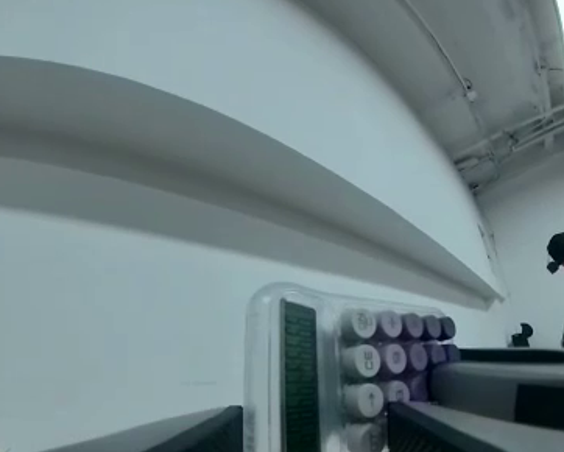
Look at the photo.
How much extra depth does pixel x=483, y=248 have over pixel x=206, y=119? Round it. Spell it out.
One hundred thirty centimetres
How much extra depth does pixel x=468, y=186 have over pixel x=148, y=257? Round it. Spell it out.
Two hundred twelve centimetres
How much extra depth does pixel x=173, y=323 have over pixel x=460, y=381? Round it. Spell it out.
Twenty-five centimetres
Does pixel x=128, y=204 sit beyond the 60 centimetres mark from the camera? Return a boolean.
False
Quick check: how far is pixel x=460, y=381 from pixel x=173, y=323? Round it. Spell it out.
Thirty-seven centimetres
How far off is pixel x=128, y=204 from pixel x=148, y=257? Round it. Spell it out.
Ten centimetres
